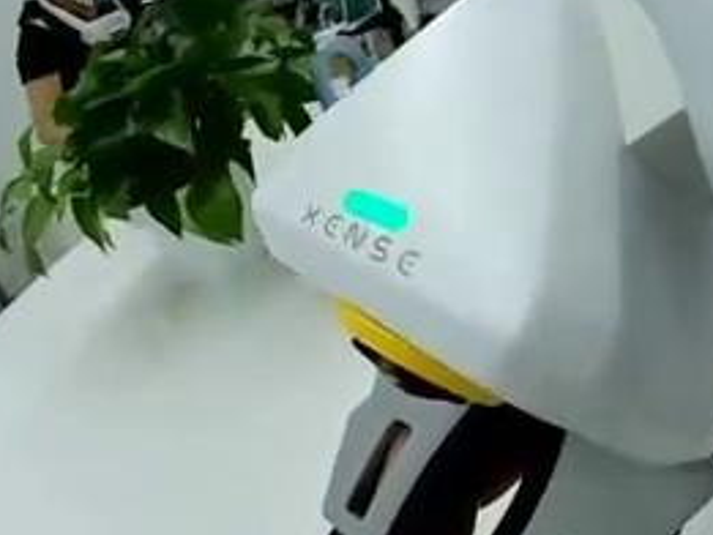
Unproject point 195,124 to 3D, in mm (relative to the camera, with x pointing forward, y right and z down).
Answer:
(537, -156, -142)

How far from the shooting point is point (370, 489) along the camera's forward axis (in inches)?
5.33

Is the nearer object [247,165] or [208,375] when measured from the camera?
[208,375]

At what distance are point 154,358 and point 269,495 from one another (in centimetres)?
26.7

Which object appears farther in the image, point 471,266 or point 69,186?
point 69,186

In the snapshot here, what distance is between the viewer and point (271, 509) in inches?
13.48

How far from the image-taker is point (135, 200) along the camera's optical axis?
552mm

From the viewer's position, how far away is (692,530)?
0.231m

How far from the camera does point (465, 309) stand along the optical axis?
2.05 inches

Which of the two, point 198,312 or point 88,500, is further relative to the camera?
point 198,312

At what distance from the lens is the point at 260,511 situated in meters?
0.344

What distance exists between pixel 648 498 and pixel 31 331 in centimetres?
87.1

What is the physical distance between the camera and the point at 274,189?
0.070m

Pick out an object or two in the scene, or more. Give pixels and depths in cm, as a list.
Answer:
- potted plant (159, 126): 49.2 cm

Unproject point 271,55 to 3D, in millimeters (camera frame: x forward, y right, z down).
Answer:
(570, -87, -223)

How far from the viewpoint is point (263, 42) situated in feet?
1.940

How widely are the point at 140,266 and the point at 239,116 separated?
366 mm

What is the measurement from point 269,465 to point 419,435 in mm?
282
